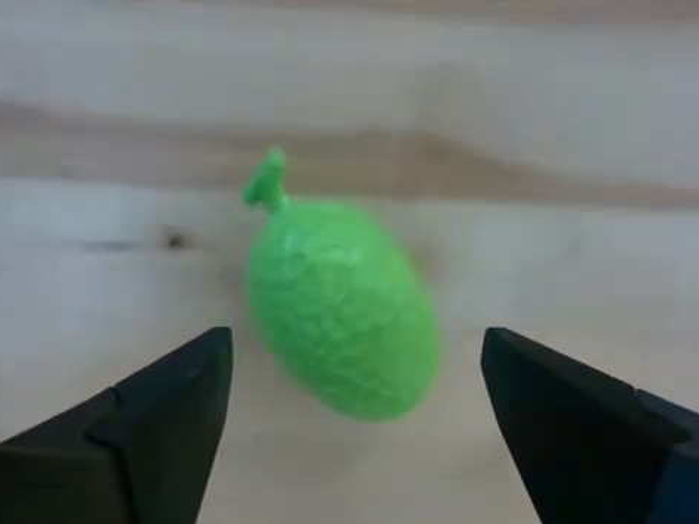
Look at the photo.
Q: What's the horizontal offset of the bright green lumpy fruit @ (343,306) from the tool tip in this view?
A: 0.5 cm to the left, more or less.
